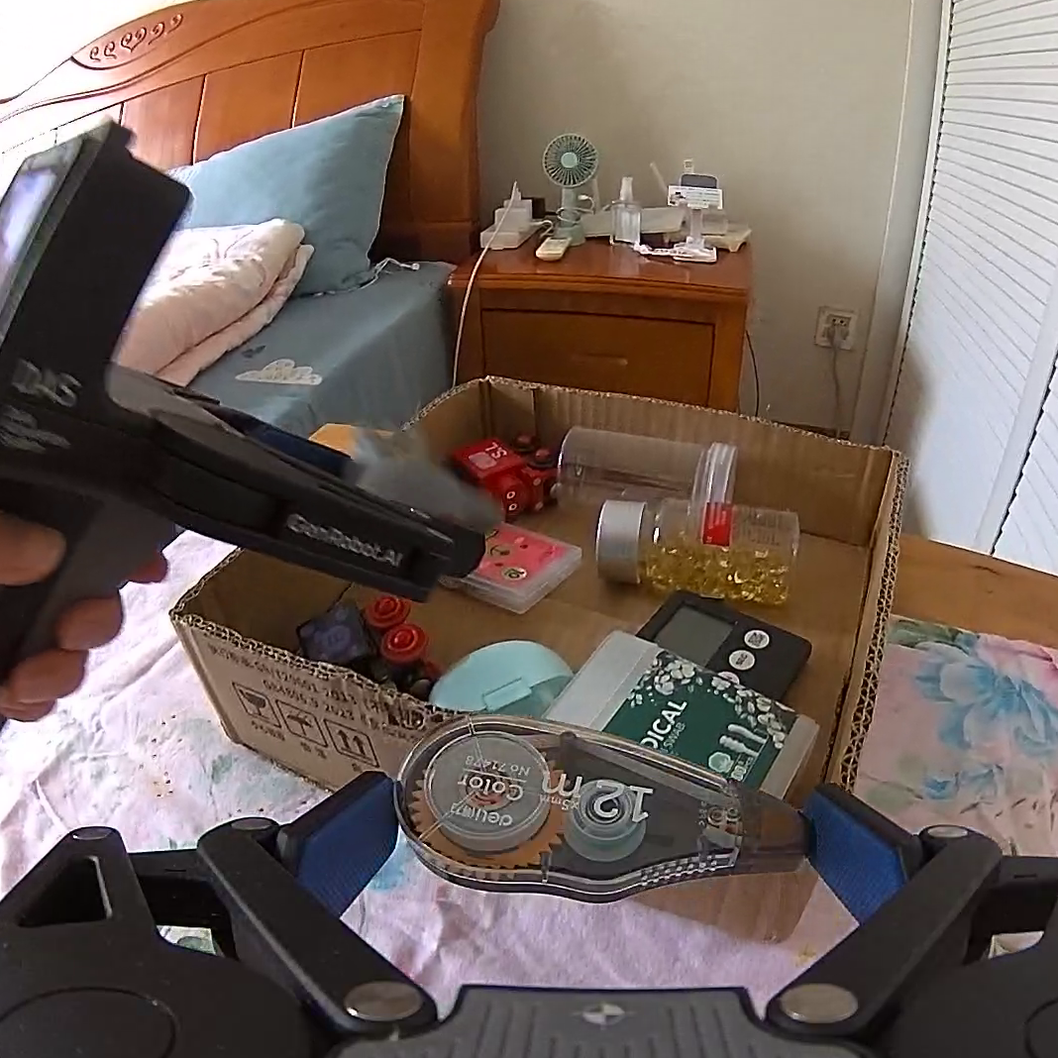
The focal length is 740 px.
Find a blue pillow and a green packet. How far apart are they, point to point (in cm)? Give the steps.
Blue pillow: at (317, 176), depth ≈ 100.8 cm
Green packet: at (636, 690), depth ≈ 25.1 cm
Difference in the image plane ≈ 90.3 cm
Depth difference = 100.8 - 25.1 = 75.7 cm
Straight-line distance = sqrt(difference in the image plane^2 + depth difference^2) = sqrt(90.3^2 + 75.7^2) = 117.8 cm
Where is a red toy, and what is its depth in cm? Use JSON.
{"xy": [515, 476], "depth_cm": 40.0}
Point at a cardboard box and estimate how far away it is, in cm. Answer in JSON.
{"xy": [333, 726], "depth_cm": 24.7}
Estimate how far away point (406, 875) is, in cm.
25.7
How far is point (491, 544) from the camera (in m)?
0.364
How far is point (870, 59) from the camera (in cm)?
101.9
